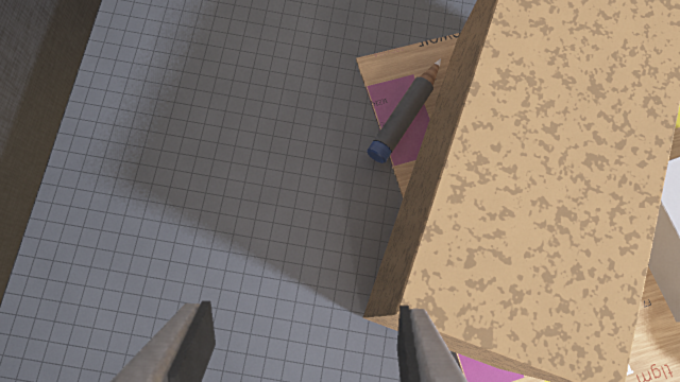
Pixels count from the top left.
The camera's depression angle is 75 deg.
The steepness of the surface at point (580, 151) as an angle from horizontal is 0 deg.
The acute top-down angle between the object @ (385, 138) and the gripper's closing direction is 58 deg.
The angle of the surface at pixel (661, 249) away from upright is 0 deg.
